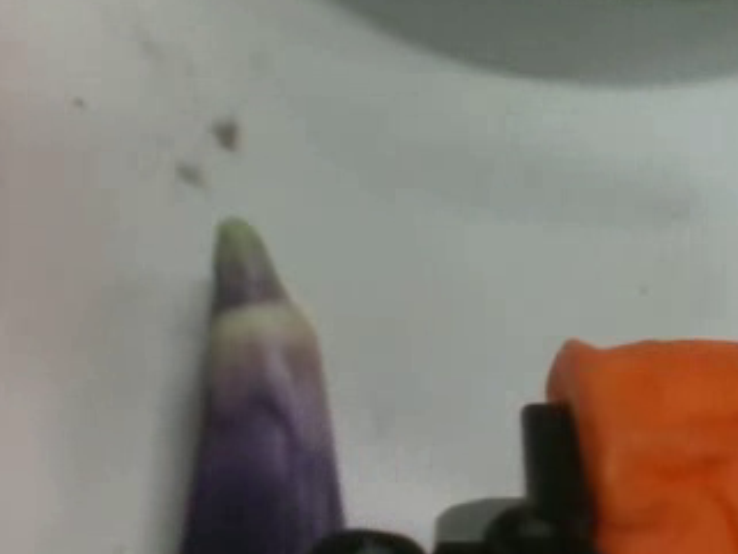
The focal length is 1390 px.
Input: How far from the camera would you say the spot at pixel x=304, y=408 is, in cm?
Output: 25.6
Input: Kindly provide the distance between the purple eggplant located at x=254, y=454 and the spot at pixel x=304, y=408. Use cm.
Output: 1.2
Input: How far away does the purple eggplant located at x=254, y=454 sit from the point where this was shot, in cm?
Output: 25.3
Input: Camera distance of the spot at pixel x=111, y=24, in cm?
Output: 30.4
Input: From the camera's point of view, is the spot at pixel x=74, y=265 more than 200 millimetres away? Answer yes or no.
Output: Yes
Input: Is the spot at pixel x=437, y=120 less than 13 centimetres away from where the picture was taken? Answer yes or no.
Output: No
